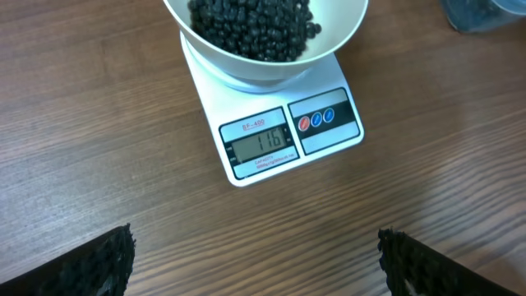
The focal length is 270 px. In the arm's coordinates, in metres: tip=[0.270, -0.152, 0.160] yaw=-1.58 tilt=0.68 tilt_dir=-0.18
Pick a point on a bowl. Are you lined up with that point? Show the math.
Bowl: at (339, 13)
Where the gripper would land if lowered vertically: (239, 219)
Gap right in the image ≈ 0.083 m
Gap up in the image ≈ 0.187 m
Image right, in the arm's axes = (cos(yaw), sin(yaw)) = (cos(-1.58), sin(-1.58)) = (-0.009, -1.000)
Image up, in the arm's axes = (-sin(yaw), cos(yaw)) = (1.000, -0.009)
Move = gap right × image right + gap up × image up = 0.083 × (-0.009, -1.000) + 0.187 × (1.000, -0.009) = (0.186, -0.085) m
Target = tip + move = (0.270, -0.152) + (0.186, -0.085) = (0.456, -0.237) m
Length of the move = √(0.186² + (-0.085)²) = 0.205 m
Lined up (within 0.02 m)? 0.205 ≥ 0.02, so no
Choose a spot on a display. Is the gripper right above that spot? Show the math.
Display: at (265, 142)
Where the gripper would land if lowered vertically: (239, 219)
Gap right in the image ≈ 0.023 m
Gap up in the image ≈ 0.074 m
Image right, in the arm's axes = (cos(yaw), sin(yaw)) = (cos(-1.58), sin(-1.58)) = (-0.009, -1.000)
Image up, in the arm's axes = (-sin(yaw), cos(yaw)) = (1.000, -0.009)
Move = gap right × image right + gap up × image up = 0.023 × (-0.009, -1.000) + 0.074 × (1.000, -0.009) = (0.074, -0.024) m
Target = tip + move = (0.270, -0.152) + (0.074, -0.024) = (0.344, -0.176) m
Length of the move = √(0.074² + (-0.024)²) = 0.078 m
Lined up (within 0.02 m)? 0.078 ≥ 0.02, so no
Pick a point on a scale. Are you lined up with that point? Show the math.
Scale: at (282, 123)
Where the gripper would land if lowered vertically: (239, 219)
Gap right in the image ≈ 0.040 m
Gap up in the image ≈ 0.094 m
Image right, in the arm's axes = (cos(yaw), sin(yaw)) = (cos(-1.58), sin(-1.58)) = (-0.009, -1.000)
Image up, in the arm's axes = (-sin(yaw), cos(yaw)) = (1.000, -0.009)
Move = gap right × image right + gap up × image up = 0.040 × (-0.009, -1.000) + 0.094 × (1.000, -0.009) = (0.094, -0.041) m
Target = tip + move = (0.270, -0.152) + (0.094, -0.041) = (0.364, -0.193) m
Length of the move = √(0.094² + (-0.041)²) = 0.103 m
Lined up (within 0.02 m)? 0.103 ≥ 0.02, so no
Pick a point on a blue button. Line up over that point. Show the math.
Blue button: at (329, 112)
Where the gripper would land if lowered vertically: (239, 219)
Gap right in the image ≈ 0.091 m
Gap up in the image ≈ 0.110 m
Image right, in the arm's axes = (cos(yaw), sin(yaw)) = (cos(-1.58), sin(-1.58)) = (-0.009, -1.000)
Image up, in the arm's axes = (-sin(yaw), cos(yaw)) = (1.000, -0.009)
Move = gap right × image right + gap up × image up = 0.091 × (-0.009, -1.000) + 0.110 × (1.000, -0.009) = (0.109, -0.092) m
Target = tip + move = (0.270, -0.152) + (0.109, -0.092) = (0.379, -0.244) m
Length of the move = √(0.109² + (-0.092)²) = 0.143 m
Lined up before the move (within 0.02 m)? 0.143 ≥ 0.02, so no
